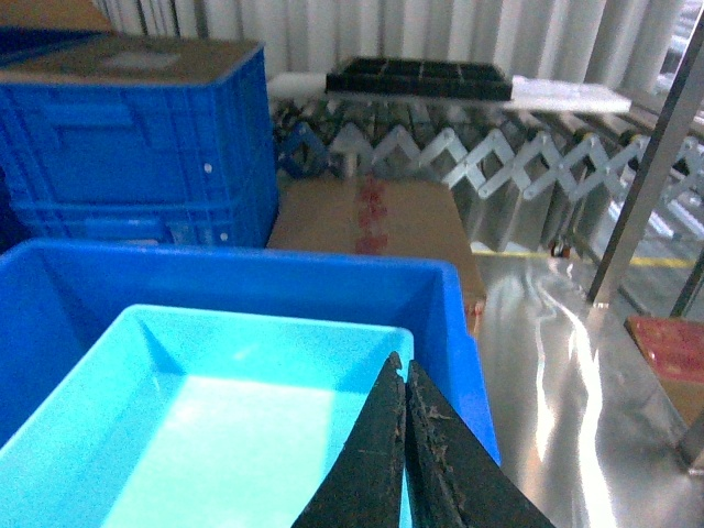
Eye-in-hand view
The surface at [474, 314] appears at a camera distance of 29.3 inches.
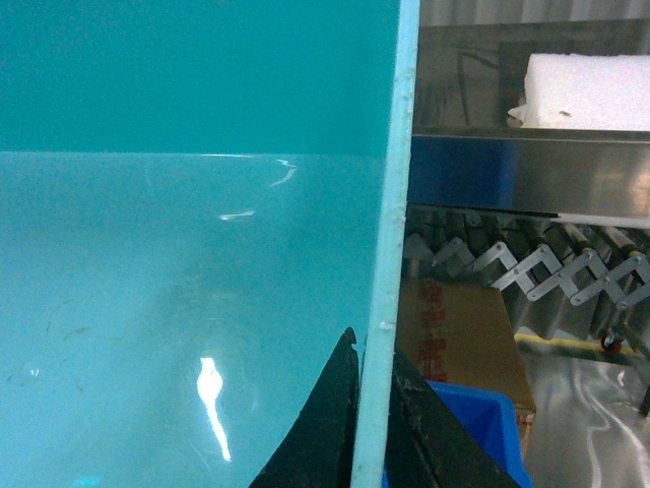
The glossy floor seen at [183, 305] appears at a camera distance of 6.9 inches.
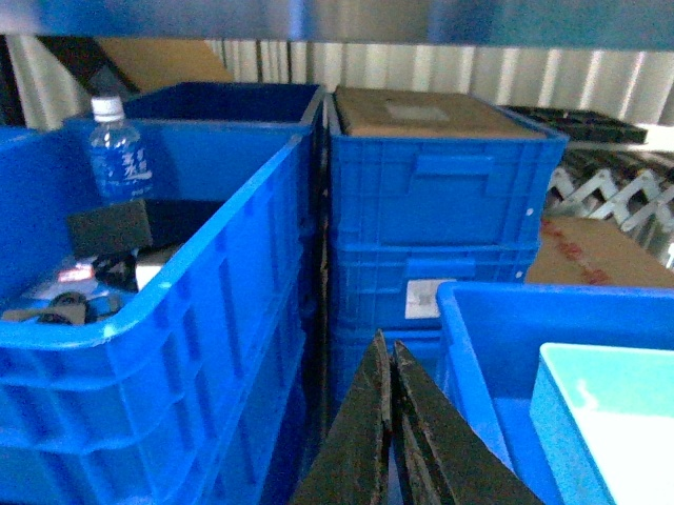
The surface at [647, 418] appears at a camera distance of 20.4 inches.
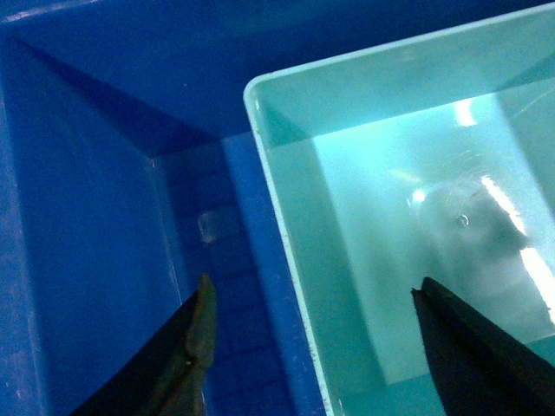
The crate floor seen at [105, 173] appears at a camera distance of 9.1 inches.
